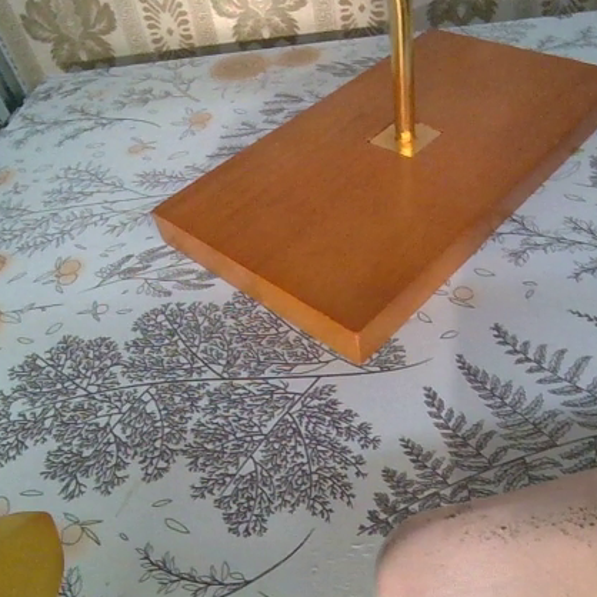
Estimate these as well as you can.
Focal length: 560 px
Does the left side of the frame lie nearer to the pink case at pixel [537, 589] than the right side does? Answer: no
Reading the photo left to right like a line of English text, do you come to the brass rod at pixel [403, 92] after or before the photo's centre? Answer: after
